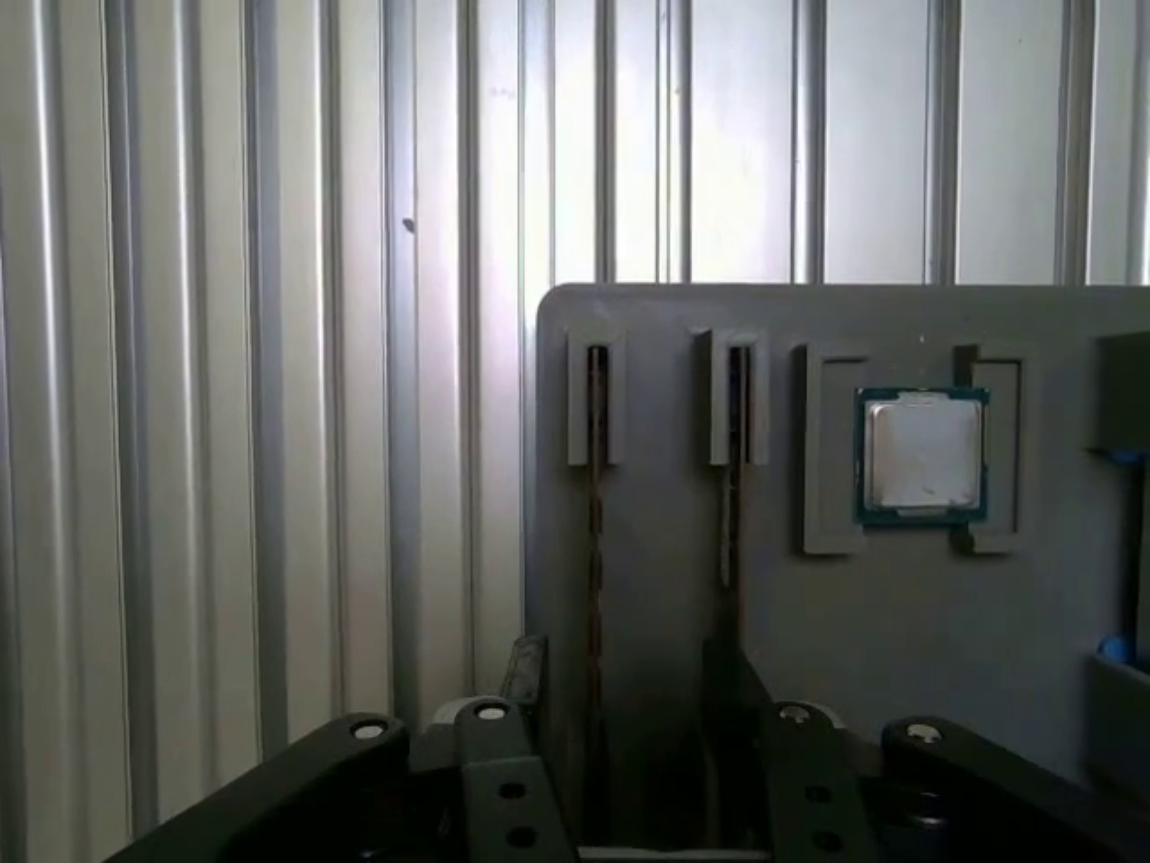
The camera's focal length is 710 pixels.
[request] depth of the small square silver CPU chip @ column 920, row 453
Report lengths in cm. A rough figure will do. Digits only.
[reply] 19
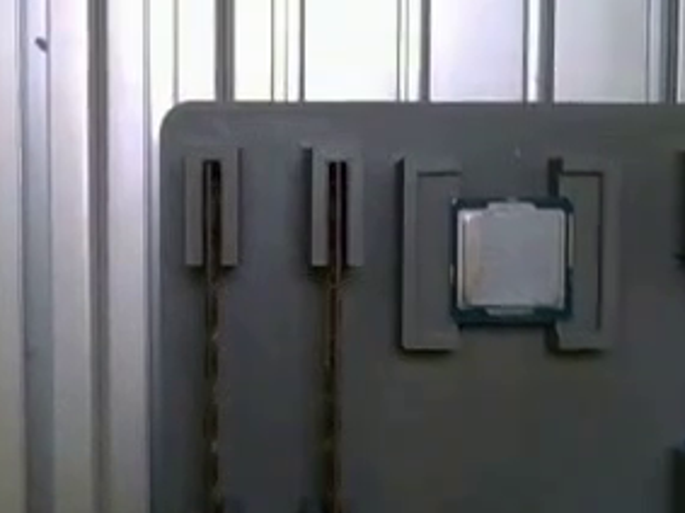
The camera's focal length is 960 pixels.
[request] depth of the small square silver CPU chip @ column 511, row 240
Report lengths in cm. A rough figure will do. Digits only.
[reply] 28
